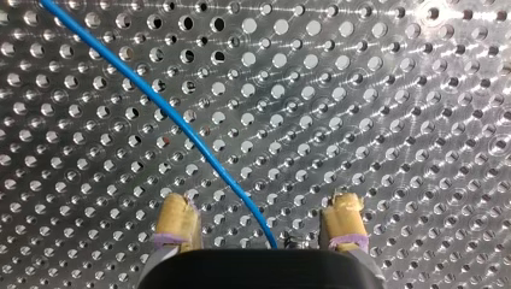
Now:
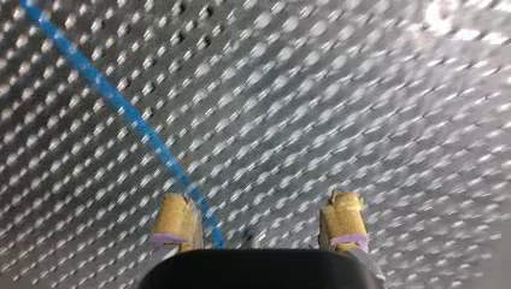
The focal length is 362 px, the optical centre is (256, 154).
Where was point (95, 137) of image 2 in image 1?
[103, 149]
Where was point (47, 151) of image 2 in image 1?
[49, 170]
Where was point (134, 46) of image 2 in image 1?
[138, 36]
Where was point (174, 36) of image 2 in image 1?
[183, 19]
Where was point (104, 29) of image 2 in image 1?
[102, 20]
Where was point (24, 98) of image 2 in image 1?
[18, 111]
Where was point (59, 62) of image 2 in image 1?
[54, 64]
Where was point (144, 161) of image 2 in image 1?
[160, 171]
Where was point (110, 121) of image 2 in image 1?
[118, 128]
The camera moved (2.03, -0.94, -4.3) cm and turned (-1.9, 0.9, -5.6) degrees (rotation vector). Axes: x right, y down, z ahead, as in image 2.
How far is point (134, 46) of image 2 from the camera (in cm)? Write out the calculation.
In image 1: (138, 36)
Lens distortion: small
Without the rotation = (138, 36) rotated by (1.9, -0.9, 5.6) degrees = (143, 10)
Shift in y = 10 - 46 = -36 px
Pixels from centre = 10 - 154 = -144 px
Depth = (focal length * move down - pixels from centre * move ahead) / shift = (362 * (-0.94) - (-144) * (-4.3)) / (-36) = (-340.28 - 619.2) / (-36) = -959.48 / (-36) = 26.7 cm
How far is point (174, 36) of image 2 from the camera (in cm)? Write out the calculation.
In image 1: (183, 19)
Lens distortion: small
Without the rotation = (183, 19) rotated by (1.9, -0.9, 5.6) degrees = (190, -2)
Shift in y = -2 - 36 = -38 px
Pixels from centre = -2 - 154 = -156 px
Depth = (focal length * move down - pixels from centre * move ahead) / shift = (362 * (-0.94) - (-156) * (-4.3)) / (-38) = (-340.28 - 670.8) / (-38) = -1011.08 / (-38) = 26.6 cm
